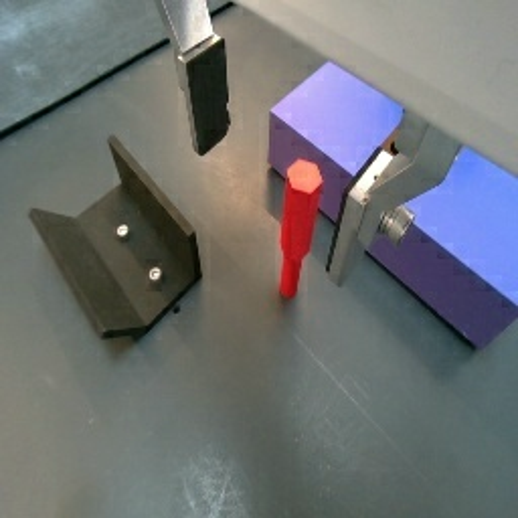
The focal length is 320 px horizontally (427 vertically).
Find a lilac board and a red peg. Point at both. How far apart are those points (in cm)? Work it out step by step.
Lilac board: pixel (460, 251), depth ≈ 22.5 cm
Red peg: pixel (302, 191), depth ≈ 18.7 cm
Offset across the image ≈ 12.3 cm
Depth offset = 22.5 − 18.7 = 3.8 cm
Total distance = √(offset across the image² + depth offset²) = √(12.3² + 3.8²) = 12.9 cm
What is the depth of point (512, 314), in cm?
21.1
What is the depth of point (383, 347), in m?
0.25
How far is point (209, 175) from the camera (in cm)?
33.2
